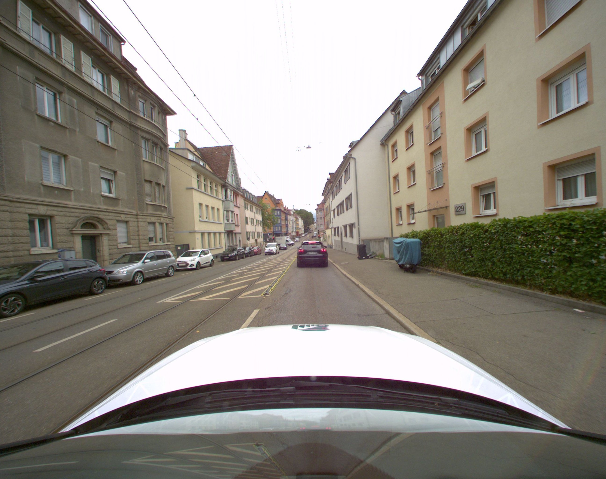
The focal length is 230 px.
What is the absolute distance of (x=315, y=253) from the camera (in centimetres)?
1348

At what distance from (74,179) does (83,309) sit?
32.3 ft

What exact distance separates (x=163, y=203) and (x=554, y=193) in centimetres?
2353

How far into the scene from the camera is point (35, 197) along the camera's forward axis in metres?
10.4

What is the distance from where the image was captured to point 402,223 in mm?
18340

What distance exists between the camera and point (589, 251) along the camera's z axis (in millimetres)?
3822

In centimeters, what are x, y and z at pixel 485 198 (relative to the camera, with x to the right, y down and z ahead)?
(774, -170, 983)

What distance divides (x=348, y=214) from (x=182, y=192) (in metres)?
17.7

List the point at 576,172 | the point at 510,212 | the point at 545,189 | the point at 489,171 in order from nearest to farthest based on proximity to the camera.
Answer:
the point at 576,172 → the point at 545,189 → the point at 510,212 → the point at 489,171

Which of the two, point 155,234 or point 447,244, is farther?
point 155,234

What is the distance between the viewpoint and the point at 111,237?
1434cm

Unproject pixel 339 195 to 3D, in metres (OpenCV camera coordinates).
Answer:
(4.20, -5.40, 29.13)

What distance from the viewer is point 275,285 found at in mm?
8054

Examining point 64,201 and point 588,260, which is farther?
point 64,201

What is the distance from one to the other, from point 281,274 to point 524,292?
334 inches

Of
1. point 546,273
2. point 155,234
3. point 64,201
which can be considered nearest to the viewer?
point 546,273

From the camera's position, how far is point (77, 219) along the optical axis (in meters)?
12.3

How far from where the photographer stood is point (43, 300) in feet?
22.5

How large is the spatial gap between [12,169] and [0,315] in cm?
762

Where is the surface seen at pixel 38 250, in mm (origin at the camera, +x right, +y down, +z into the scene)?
(-12609, 571, 10655)

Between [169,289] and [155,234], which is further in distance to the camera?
[155,234]

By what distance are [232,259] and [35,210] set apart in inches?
600

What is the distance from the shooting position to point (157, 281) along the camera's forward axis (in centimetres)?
1161
